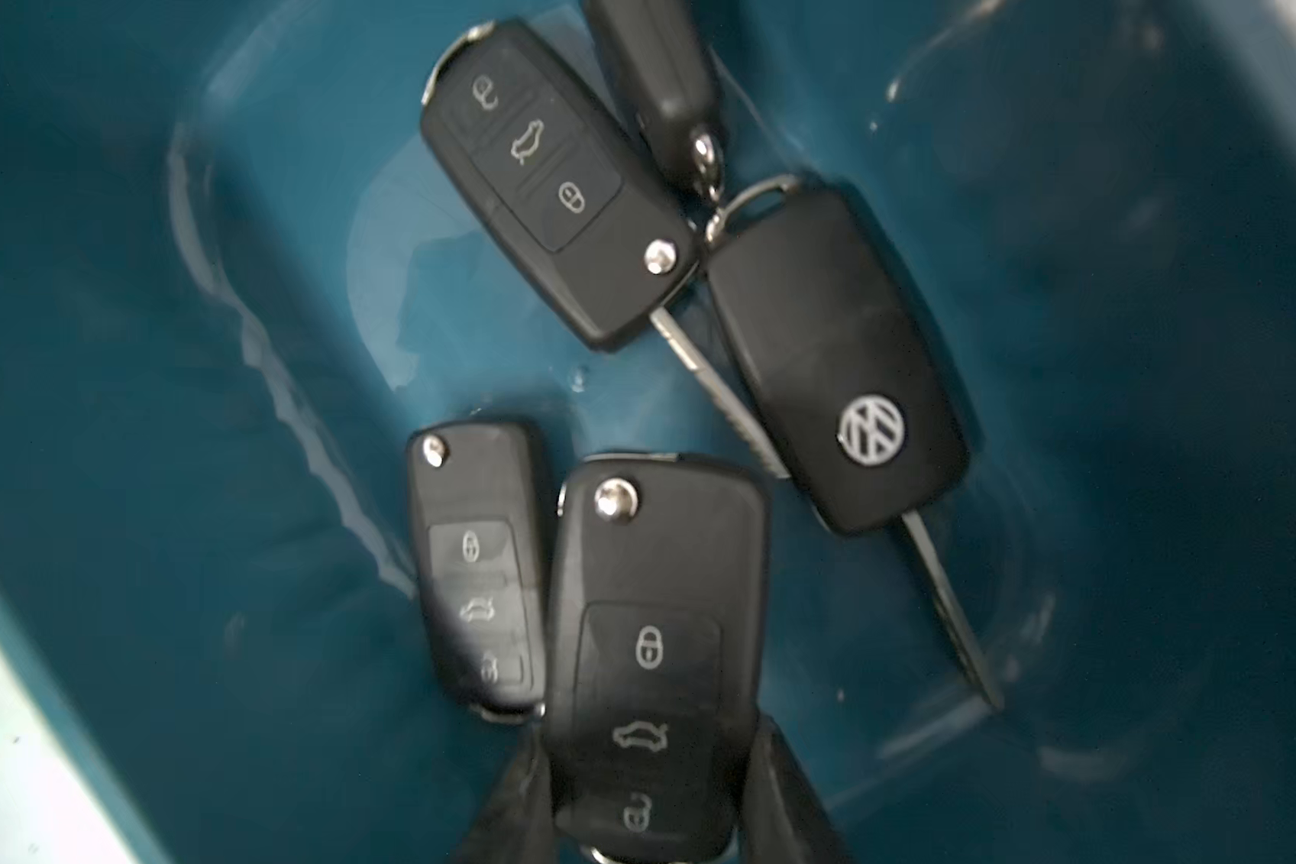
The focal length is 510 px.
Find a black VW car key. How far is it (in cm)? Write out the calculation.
Pixel: (828, 348)
Endpoints: (797, 479), (953, 414)
Size in pixels = √((953 − 797)² + (479 − 414)²) = 169 px
True size ≈ 3.2 cm
Depth = focal length × true size ÷ size in pixels = 510 × 3.2 ÷ 169 = 9.7 cm
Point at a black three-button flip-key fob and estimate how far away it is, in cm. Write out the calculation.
Pixel: (574, 205)
Endpoints: (451, 47), (655, 308)
Size in pixels = √((655 − 451)² + (308 − 47)²) = 331 px
True size ≈ 6.6 cm
Depth = focal length × true size ÷ size in pixels = 510 × 6.6 ÷ 331 = 10.2 cm
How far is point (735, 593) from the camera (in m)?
0.075
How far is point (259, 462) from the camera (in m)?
0.121
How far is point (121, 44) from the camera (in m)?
0.110
